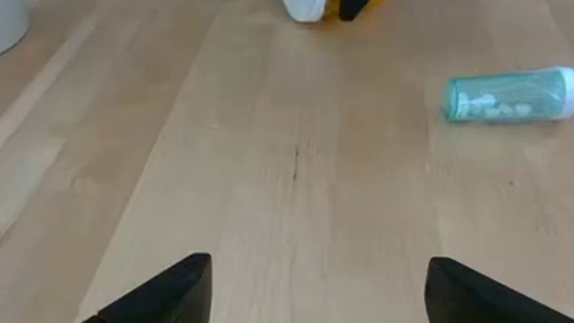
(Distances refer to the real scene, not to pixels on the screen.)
The segment joining the spot at pixel (283, 106) and the spot at pixel (322, 267) has a length of 11cm.
The estimated depth of the spot at pixel (283, 106) from the camera is 29cm.
The camera depth at the spot at pixel (511, 293) is 8cm.
